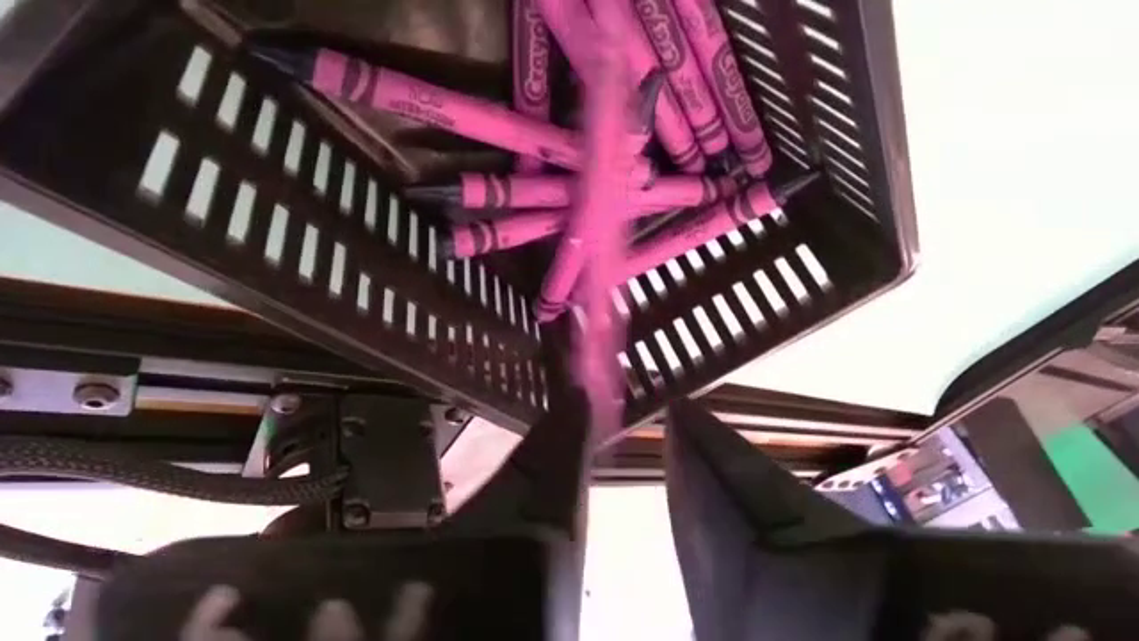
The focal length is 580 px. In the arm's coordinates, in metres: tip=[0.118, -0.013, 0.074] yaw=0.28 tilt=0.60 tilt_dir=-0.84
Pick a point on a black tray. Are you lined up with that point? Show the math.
Black tray: pixel (534, 216)
Going straight down, the gripper lands at: (535, 172)
Gap right in the picture ≈ -0.001 m
Gap up in the picture ≈ -0.014 m
Picture right, in the arm's axes = (cos(yaw), sin(yaw)) = (cos(0.28), sin(0.28)) = (0.961, 0.276)
Picture up, in the arm's axes = (-sin(yaw), cos(yaw)) = (-0.276, 0.961)
Move = gap right × picture right + gap up × picture up = -0.001 × (0.961, 0.276) + (-0.014) × (-0.276, 0.961) = (0.003, -0.014) m
New position = tip + move = (0.118, -0.013) + (0.003, -0.014) = (0.121, -0.027) m
Length of the move = √(0.003² + (-0.014)²) = 0.014 m
Lined up (within 0.02 m)? 0.014 < 0.02, so yes
